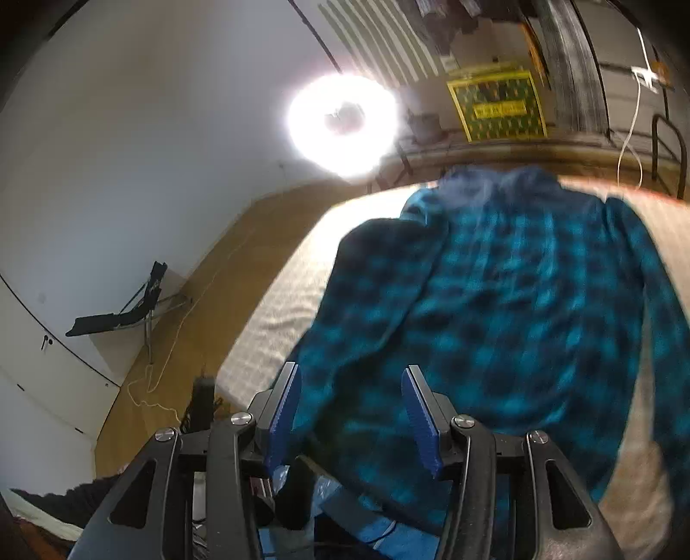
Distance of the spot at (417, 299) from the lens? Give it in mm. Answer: Approximately 390 mm.
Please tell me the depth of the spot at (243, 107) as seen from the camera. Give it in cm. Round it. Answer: The camera is 172 cm from the spot at (243, 107).
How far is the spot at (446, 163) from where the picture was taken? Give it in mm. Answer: The spot at (446, 163) sits about 1278 mm away.
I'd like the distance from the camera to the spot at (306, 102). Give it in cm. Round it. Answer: Roughly 63 cm.
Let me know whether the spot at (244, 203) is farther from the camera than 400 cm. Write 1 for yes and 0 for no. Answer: 0
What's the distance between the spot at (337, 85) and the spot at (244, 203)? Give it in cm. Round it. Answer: Just about 217 cm.
